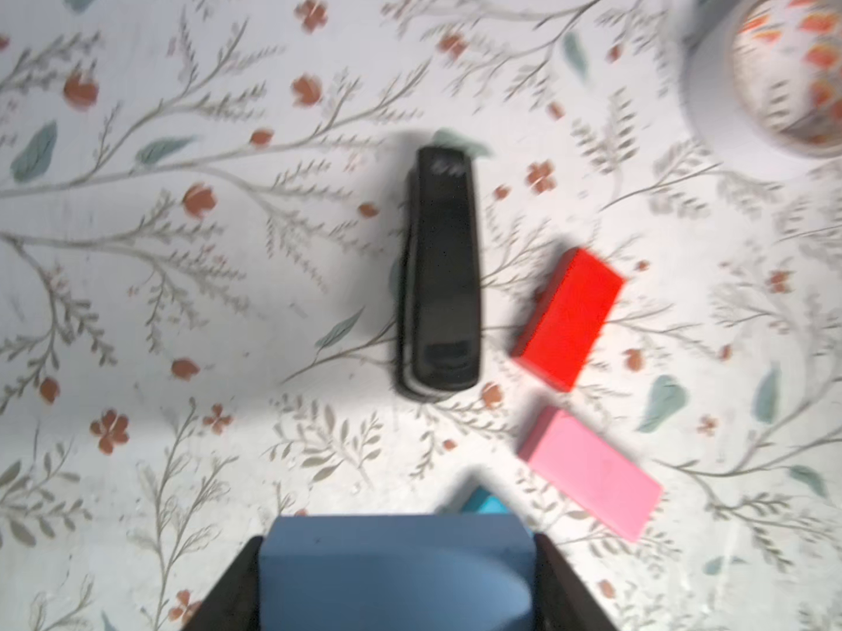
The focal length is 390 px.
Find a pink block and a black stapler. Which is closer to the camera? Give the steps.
Pink block: pixel (566, 453), depth: about 17.8 cm
Black stapler: pixel (441, 300), depth: about 14.7 cm
Depths: 14.7 < 17.8
Answer: black stapler
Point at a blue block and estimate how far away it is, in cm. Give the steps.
Position in the image: (387, 594)
Edge pixels: (259, 598), (532, 592)
Apparent span = sqrt((532 - 259)^2 + (598 - 592)^2) = 273 px
True span: about 5.8 cm
Depth = focal length * true span / apparent span = 390 * 5.8 / 273 = 8.3 cm
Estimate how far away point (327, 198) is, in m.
0.19
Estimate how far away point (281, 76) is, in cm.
19.7
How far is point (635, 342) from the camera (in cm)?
20.2
